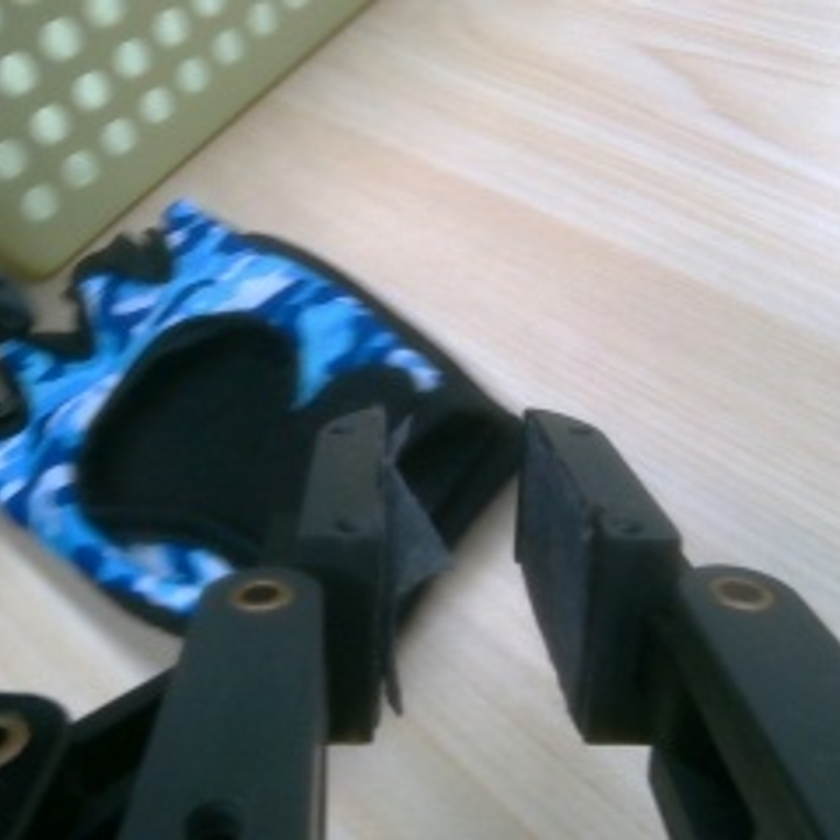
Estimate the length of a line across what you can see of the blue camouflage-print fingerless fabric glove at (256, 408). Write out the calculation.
Actual size ≈ 8.6 cm
Opposite edges: (112, 594), (353, 284)
Size in the image = sqrt((353 - 112)^2 + (594 - 284)^2) = 393 px
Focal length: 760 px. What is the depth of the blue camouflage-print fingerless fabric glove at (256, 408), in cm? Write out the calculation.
Distance from the camera = focal length * actual size / size in the image = 760 * 8.6 / 393 = 16.6 cm
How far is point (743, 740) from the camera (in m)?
0.06
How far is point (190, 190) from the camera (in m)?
0.24
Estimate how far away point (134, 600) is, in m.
0.15
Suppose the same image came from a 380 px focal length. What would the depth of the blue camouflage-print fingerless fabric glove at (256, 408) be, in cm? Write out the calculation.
Distance from the camera = focal length * actual size / size in the image = 380 * 8.6 / 393 = 8.3 cm
